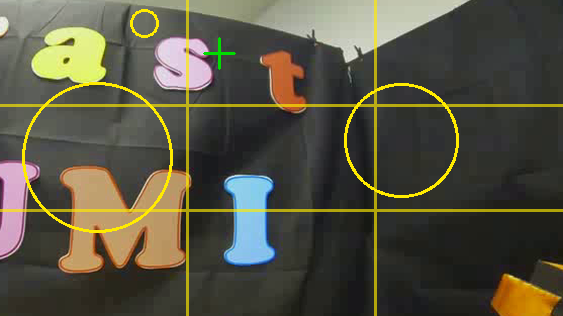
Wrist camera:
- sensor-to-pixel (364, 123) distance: 113.8 cm.
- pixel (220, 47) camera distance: 99.7 cm.
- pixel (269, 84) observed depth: 104.2 cm.
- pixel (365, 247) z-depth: 102.0 cm.
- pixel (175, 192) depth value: 77.9 cm.
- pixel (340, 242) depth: 97.5 cm.
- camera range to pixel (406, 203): 93.9 cm.
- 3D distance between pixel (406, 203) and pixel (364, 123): 35.6 cm.
